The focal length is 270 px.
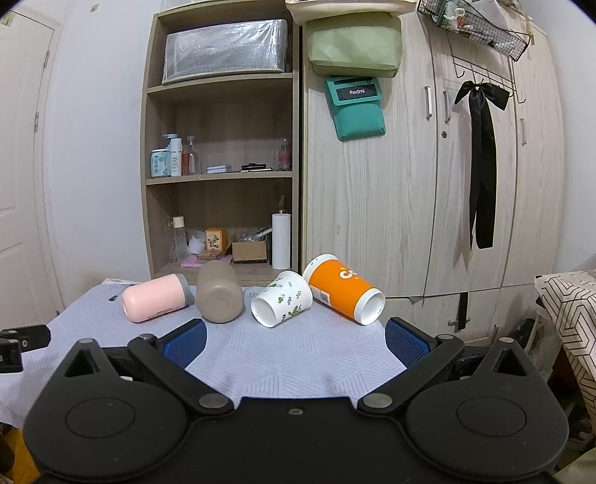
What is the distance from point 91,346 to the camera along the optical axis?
0.070m

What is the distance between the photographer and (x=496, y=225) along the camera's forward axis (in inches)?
30.09

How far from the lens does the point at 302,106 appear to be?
67.9cm

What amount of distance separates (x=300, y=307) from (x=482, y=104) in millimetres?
708

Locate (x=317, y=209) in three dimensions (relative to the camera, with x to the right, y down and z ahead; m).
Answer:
(0.063, -0.132, 0.732)

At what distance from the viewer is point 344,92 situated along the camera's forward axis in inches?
23.63

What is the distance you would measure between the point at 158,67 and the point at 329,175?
2.211ft

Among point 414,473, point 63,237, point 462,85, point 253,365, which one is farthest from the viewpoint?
point 63,237

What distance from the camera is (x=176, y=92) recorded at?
28.41 inches

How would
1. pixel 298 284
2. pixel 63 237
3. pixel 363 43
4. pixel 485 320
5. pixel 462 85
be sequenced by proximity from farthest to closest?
1. pixel 63 237
2. pixel 485 320
3. pixel 462 85
4. pixel 363 43
5. pixel 298 284

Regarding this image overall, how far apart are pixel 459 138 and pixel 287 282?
684 mm

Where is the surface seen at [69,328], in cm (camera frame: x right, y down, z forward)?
(-38.3, 11.9, 35.0)

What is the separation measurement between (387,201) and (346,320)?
1.384 ft

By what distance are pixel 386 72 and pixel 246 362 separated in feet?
2.258

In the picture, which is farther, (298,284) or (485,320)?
(485,320)

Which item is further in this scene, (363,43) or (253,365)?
(363,43)

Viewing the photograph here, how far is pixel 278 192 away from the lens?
104.5 centimetres

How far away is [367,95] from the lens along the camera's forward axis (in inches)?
23.56

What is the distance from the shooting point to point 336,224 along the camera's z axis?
2.442 ft

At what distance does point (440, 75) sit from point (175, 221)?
1.006 m

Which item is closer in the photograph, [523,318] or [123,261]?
[523,318]

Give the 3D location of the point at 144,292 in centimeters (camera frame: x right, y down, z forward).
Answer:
(-24.0, 5.5, 40.0)

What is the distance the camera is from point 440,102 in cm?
63.7
